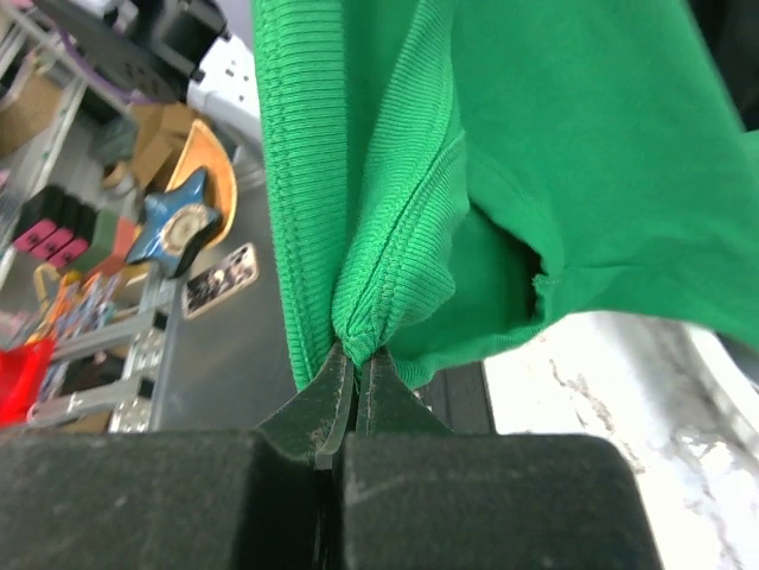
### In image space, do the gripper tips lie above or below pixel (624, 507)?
above

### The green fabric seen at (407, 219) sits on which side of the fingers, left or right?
right

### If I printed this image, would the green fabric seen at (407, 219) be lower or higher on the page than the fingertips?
higher

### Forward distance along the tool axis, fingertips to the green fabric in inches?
0.9 inches

